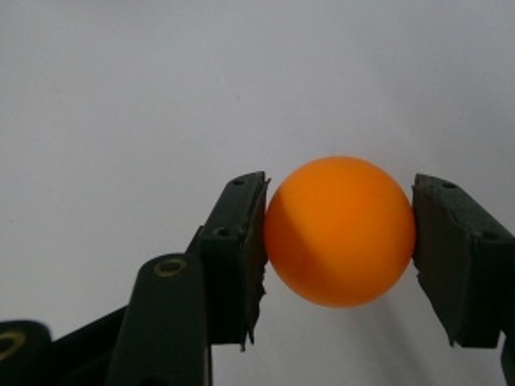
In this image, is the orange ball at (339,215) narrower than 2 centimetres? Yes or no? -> no
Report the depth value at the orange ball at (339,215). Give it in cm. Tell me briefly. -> I'd estimate 8.2 centimetres.
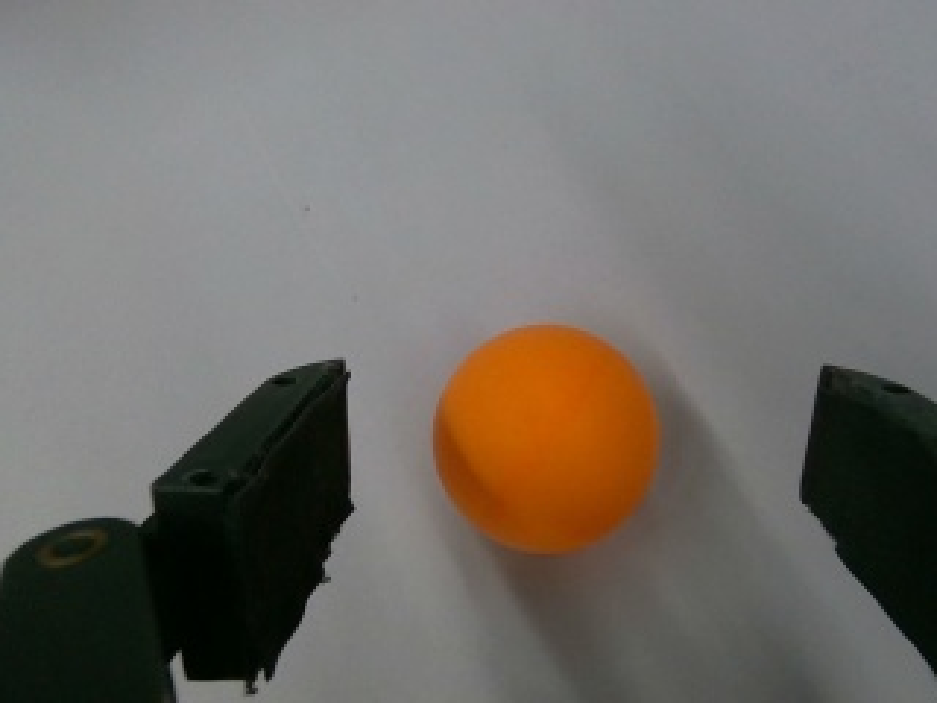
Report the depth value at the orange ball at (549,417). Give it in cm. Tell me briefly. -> I'd estimate 9.9 centimetres.
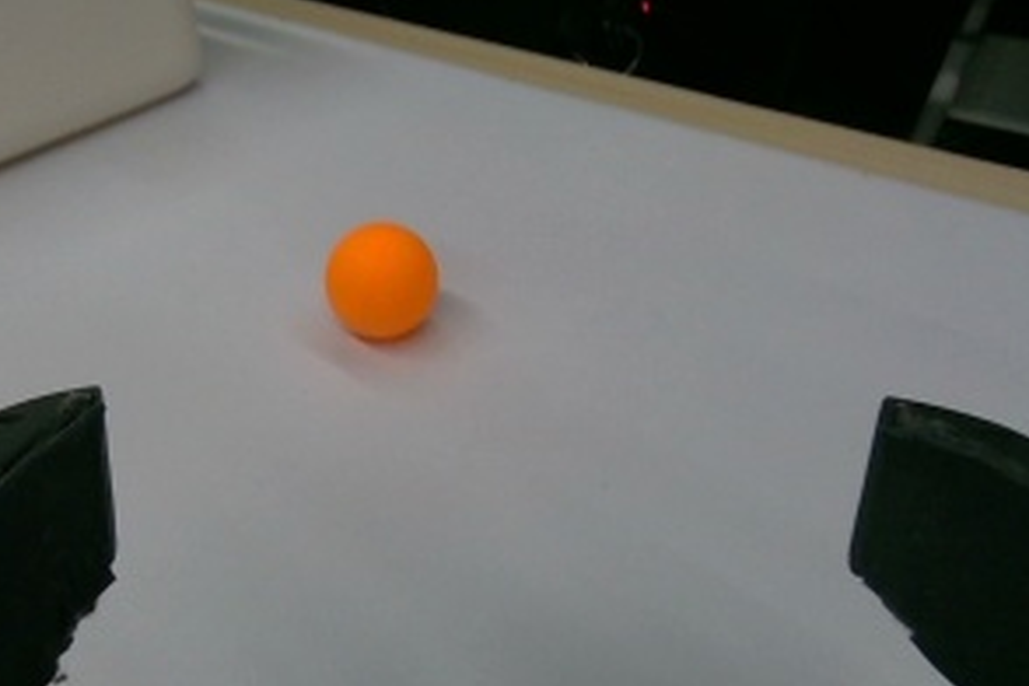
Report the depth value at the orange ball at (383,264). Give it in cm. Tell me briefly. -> I'd estimate 25.1 centimetres.
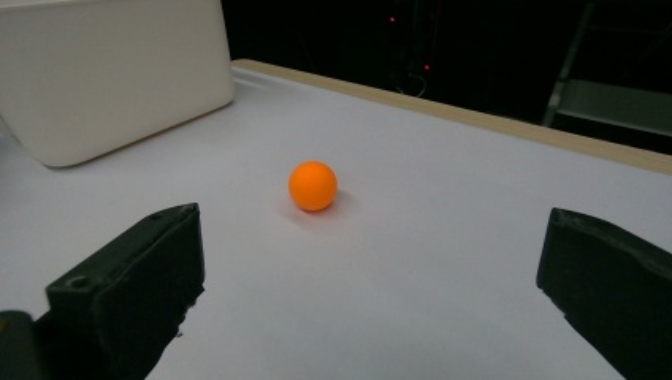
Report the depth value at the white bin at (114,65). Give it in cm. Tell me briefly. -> I'd estimate 34.1 centimetres.
